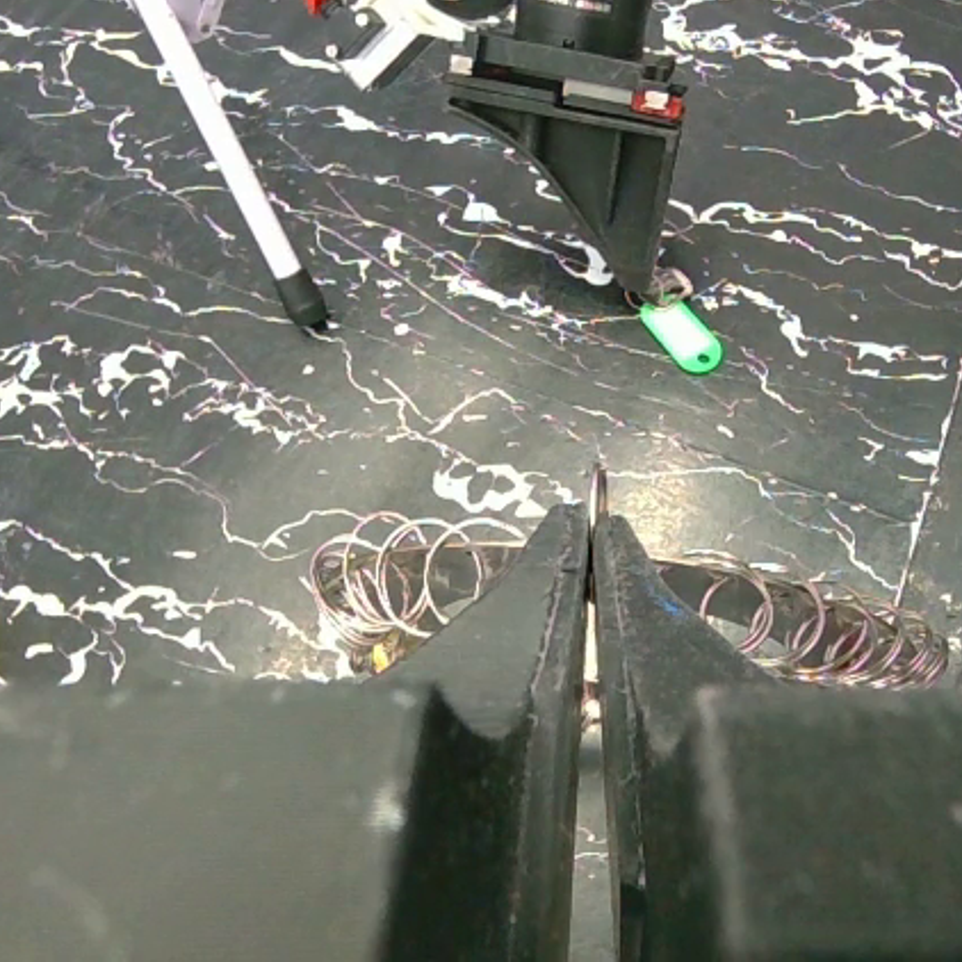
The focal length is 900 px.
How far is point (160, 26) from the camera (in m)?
0.379
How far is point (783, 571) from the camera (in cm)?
36.6
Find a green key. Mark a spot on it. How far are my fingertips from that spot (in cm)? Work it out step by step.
Where the fingertips would meet: at (589, 531), depth ~ 14.9 cm
Green key: at (680, 333), depth ~ 42.1 cm
Ahead = object depth - fingertip depth = 42.1 - 14.9 = 27.2 cm
Right of the fingertips ~ 3.9 cm
Down from the fingertips ~ -6.0 cm
Distance = sqrt(ahead**2 + right**2 + down**2) = sqrt(27.2**2 + 3.9**2 + (-6.0)**2) = 28.1 cm
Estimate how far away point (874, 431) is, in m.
0.394
